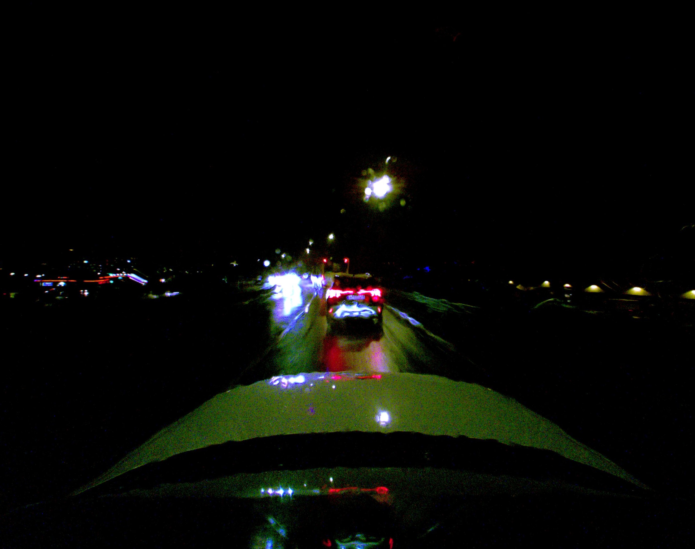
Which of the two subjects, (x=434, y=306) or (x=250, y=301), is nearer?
(x=434, y=306)

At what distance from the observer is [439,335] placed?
6126mm

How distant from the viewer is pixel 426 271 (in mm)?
57812

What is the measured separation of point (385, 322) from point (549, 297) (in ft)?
15.4

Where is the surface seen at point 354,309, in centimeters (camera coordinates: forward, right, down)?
(701, 6, 98)

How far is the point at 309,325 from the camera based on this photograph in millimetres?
8017

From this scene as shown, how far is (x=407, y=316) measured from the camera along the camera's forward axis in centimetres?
879

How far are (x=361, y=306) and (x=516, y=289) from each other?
5.45m

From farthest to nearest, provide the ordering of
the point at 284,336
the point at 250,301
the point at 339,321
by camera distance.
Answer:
the point at 250,301, the point at 339,321, the point at 284,336

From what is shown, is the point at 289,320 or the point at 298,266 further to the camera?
the point at 298,266

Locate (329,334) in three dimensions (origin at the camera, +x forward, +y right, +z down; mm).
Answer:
(7108, -624, 1663)

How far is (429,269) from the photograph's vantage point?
2318 inches

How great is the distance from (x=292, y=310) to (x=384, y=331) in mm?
5348

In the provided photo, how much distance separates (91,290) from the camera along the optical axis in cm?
924

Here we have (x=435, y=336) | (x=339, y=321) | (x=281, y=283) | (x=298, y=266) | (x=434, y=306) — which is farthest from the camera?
(x=298, y=266)

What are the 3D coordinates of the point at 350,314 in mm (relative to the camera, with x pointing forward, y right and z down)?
(7047, -62, 1097)

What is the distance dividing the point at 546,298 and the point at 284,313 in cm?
875

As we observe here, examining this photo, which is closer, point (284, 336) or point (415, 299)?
point (284, 336)

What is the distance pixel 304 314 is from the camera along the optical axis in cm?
1016

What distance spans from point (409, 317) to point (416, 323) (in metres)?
0.99

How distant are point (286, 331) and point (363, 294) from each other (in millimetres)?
2315

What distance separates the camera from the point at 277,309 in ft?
38.7

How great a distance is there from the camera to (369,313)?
7112mm
